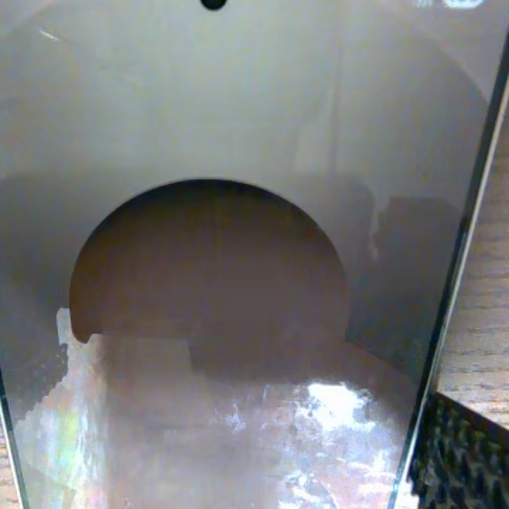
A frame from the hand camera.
Input: How far are you from the phone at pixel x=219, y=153? Measure from the fingertips. (in centimeters)
Output: 5.5 cm
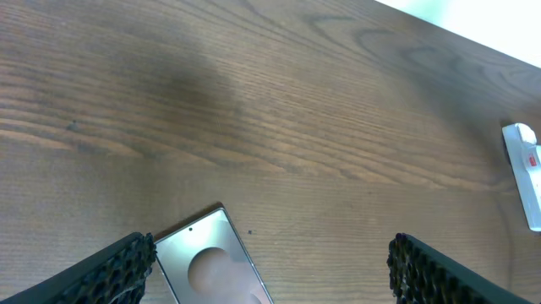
Input: How far are you from the phone? Measure from the fingertips. (in centimeters)
Output: 19.7 cm
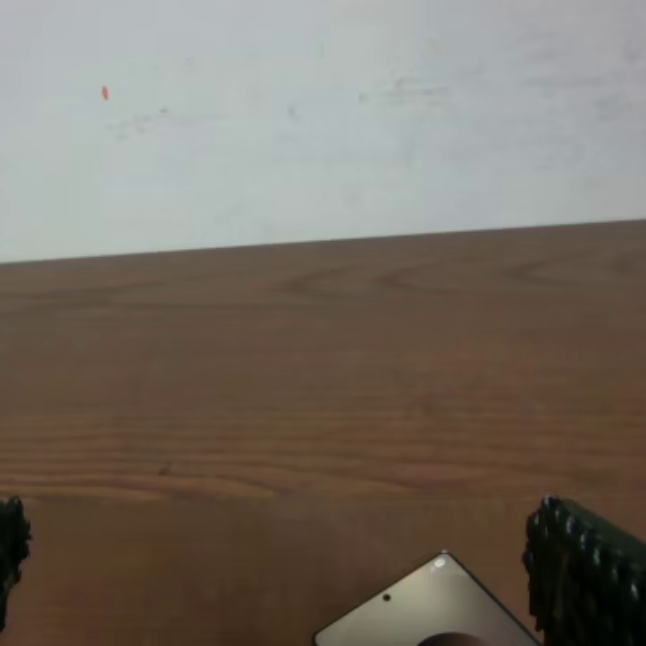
Input: How far are you from the phone? Measure from the fingertips. (in centimeters)
Output: 18.6 cm
